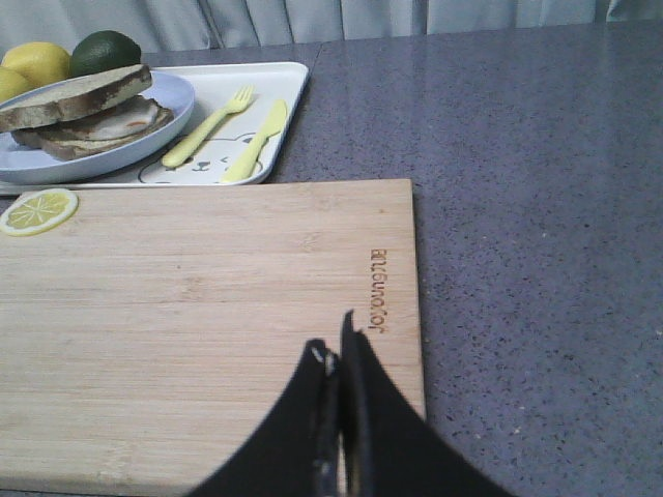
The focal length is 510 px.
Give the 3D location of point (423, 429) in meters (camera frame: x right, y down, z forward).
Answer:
(0.014, 0.029, 0.077)

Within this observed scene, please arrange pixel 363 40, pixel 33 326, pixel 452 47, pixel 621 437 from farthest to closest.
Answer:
1. pixel 363 40
2. pixel 452 47
3. pixel 33 326
4. pixel 621 437

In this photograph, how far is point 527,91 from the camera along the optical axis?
0.527 m

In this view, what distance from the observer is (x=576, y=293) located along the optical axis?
0.312 meters

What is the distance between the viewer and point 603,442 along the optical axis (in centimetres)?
24.0

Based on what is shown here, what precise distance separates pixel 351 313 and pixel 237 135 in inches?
11.27

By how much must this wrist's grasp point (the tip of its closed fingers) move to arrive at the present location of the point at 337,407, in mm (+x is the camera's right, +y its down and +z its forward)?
(-1, -1, -24)

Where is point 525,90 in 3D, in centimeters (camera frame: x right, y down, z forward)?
(20.3, -15.0, 52.9)

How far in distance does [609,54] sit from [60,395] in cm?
62.0

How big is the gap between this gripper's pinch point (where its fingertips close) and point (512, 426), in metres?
0.171

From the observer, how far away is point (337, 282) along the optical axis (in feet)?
1.040

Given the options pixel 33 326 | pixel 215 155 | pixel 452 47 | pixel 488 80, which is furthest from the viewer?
pixel 452 47

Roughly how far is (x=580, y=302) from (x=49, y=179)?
0.418 m

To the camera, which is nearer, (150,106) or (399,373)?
(399,373)

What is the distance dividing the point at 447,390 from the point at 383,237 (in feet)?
0.372

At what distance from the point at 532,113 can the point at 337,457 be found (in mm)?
474

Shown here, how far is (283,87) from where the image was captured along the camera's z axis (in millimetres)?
590

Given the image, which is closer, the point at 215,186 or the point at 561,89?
the point at 215,186

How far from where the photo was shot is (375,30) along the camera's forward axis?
0.696m

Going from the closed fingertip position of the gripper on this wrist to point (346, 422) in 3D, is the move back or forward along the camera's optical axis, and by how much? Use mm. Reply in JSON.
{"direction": "back", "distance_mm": 22}

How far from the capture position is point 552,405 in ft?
0.844

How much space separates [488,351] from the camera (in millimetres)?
286

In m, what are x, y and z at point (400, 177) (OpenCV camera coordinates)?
(0.061, -0.050, 0.429)

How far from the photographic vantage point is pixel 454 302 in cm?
31.6

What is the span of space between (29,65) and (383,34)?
442 mm

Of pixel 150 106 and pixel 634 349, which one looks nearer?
pixel 634 349

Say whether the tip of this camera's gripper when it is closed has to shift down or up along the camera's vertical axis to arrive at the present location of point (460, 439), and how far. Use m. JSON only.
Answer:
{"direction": "down", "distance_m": 0.066}
